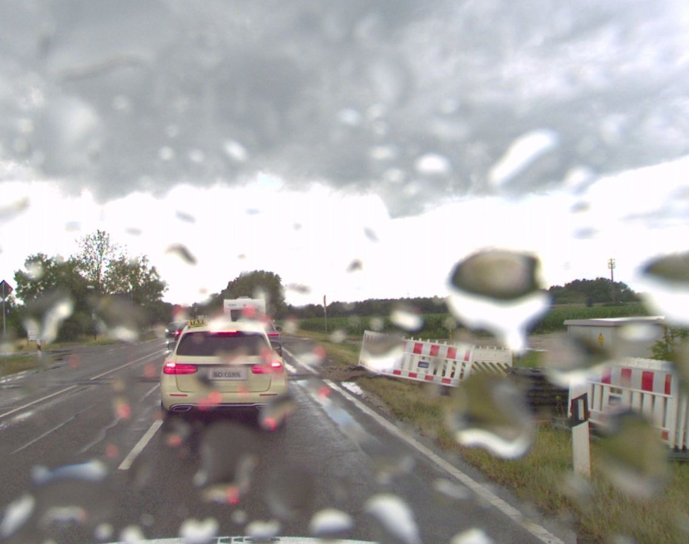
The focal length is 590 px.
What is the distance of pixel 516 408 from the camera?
10965 mm

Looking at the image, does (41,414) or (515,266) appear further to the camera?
(515,266)

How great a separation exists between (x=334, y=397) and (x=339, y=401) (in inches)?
16.6

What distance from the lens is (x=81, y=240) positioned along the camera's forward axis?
60.6 metres

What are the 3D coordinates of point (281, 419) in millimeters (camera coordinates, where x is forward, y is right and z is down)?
(7607, -883, 1925)

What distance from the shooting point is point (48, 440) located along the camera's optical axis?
22.0 ft

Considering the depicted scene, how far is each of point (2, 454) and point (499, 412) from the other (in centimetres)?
792

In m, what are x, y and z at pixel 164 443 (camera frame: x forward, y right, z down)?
(6.98, -2.29, 2.13)

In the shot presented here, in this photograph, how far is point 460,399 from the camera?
41.3 ft

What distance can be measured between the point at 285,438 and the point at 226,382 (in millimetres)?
1046

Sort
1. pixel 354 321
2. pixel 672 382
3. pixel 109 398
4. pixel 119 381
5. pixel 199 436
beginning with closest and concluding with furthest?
pixel 199 436 → pixel 672 382 → pixel 109 398 → pixel 119 381 → pixel 354 321

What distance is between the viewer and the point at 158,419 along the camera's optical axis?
8.29 m

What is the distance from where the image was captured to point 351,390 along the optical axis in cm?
1212

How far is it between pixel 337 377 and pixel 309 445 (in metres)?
7.96

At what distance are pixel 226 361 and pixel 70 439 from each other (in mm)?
2242

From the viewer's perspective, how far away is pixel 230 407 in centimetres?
727

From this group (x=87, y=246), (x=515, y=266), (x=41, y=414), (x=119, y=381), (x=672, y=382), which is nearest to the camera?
(x=672, y=382)

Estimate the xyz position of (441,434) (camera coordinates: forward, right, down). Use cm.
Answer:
(736, 108, 196)

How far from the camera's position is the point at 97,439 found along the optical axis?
22.8 ft

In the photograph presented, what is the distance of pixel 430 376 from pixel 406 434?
633 centimetres

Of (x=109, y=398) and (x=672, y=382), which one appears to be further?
(x=109, y=398)

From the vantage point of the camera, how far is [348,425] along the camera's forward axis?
824cm

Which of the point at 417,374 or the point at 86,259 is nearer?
the point at 417,374
